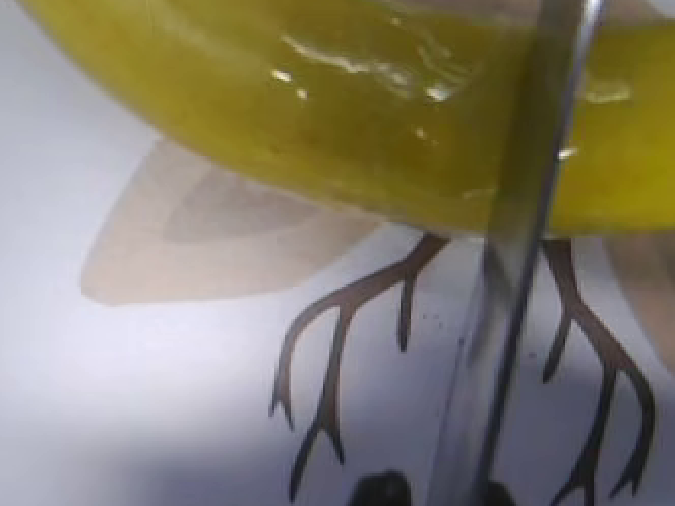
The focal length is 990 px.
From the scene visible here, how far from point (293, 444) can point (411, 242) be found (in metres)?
0.040

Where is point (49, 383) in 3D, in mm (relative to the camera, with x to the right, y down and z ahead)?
(-48, 22, 171)

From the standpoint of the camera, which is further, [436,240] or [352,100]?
[436,240]

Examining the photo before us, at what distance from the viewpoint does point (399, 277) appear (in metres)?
0.170

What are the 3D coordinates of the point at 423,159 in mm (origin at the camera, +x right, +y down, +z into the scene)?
(12, -13, 142)

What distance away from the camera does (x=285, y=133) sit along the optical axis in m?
0.143

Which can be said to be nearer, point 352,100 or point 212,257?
point 352,100

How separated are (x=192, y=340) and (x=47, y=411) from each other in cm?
2.7

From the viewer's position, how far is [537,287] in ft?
0.557

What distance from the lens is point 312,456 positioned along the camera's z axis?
17.1 centimetres

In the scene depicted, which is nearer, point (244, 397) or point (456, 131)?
point (456, 131)

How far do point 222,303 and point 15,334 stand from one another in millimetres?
34

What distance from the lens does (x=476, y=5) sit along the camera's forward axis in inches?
6.75

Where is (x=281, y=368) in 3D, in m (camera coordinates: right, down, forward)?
(-0.010, 0.020, 0.171)

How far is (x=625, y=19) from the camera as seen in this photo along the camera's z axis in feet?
0.567

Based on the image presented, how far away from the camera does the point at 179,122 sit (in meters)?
0.147

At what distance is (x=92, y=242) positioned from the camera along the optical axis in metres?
0.171

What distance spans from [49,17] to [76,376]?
2.34 inches

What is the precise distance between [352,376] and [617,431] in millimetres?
47

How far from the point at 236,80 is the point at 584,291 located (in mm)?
70

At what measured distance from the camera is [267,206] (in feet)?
0.560
